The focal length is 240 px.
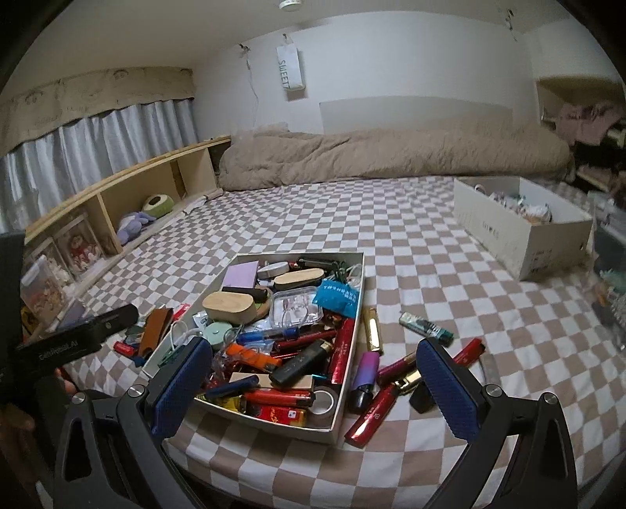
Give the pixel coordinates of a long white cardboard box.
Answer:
[524,231]

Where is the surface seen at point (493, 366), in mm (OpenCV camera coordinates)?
(214, 116, 215)

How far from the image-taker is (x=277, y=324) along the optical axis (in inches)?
12.34

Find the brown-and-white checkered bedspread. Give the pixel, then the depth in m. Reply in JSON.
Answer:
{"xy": [411, 219], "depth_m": 0.609}

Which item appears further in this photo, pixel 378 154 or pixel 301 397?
pixel 378 154

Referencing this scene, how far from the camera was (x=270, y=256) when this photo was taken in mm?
472

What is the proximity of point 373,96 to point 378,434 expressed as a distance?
4.622 ft

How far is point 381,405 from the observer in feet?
0.71

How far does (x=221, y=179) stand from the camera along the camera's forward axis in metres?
1.17

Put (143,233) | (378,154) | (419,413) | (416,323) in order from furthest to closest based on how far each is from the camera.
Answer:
(378,154), (143,233), (416,323), (419,413)

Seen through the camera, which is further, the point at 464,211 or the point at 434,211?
the point at 434,211

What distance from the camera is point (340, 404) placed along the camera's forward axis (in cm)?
20.1

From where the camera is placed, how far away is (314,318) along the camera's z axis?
1.027ft

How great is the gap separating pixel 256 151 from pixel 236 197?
0.907 feet

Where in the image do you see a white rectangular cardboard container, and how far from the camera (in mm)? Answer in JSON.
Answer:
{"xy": [354, 341], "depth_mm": 268}

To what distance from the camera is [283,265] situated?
1.400ft

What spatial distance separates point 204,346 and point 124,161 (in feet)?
4.40

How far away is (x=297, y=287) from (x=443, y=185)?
0.76 m

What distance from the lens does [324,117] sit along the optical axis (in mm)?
1173

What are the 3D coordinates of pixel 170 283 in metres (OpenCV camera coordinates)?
(-0.360, 0.035, 0.523)
